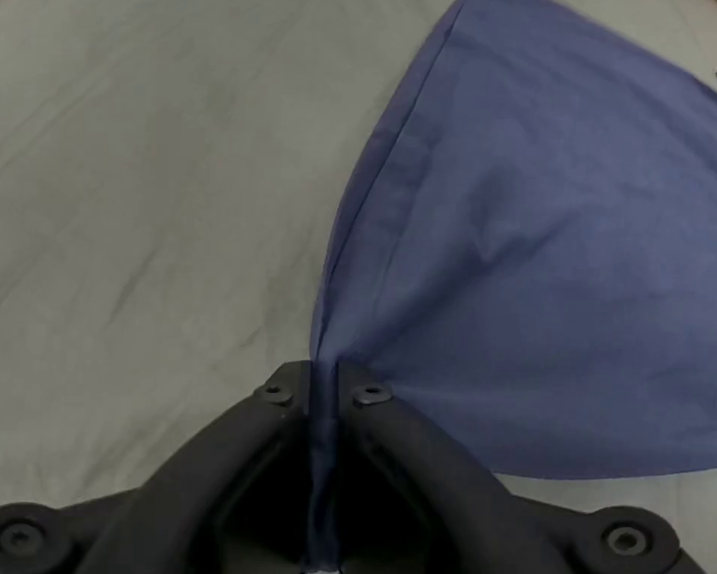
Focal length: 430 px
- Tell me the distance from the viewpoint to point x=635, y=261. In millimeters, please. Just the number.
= 216
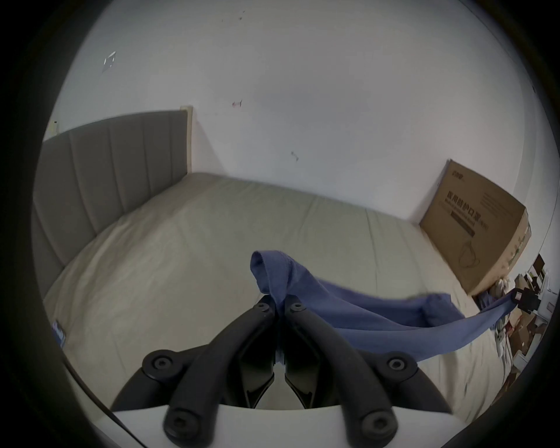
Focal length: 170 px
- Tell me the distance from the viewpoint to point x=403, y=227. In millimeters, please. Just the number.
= 751
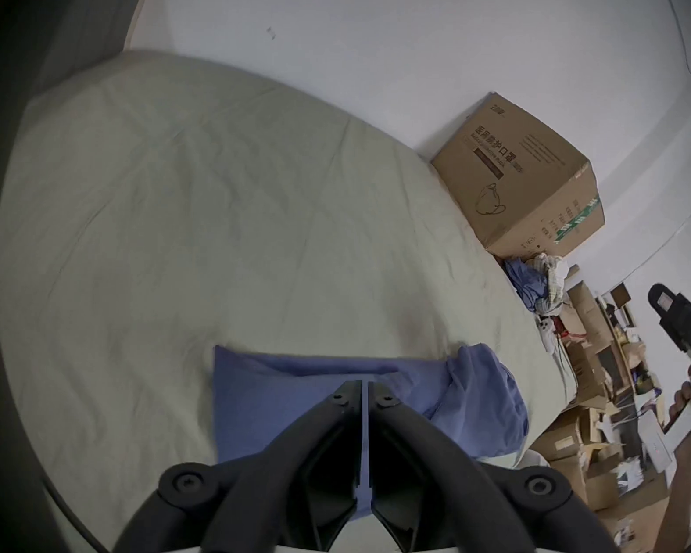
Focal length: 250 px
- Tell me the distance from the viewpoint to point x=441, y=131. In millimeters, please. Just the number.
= 999
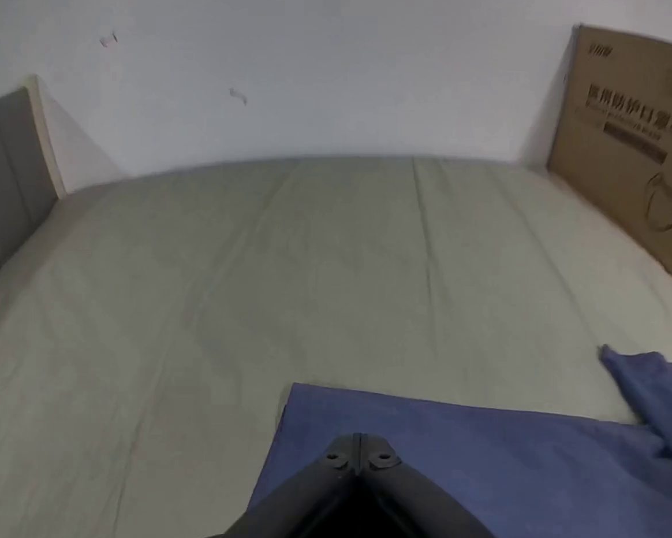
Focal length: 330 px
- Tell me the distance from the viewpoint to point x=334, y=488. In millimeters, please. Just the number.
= 73
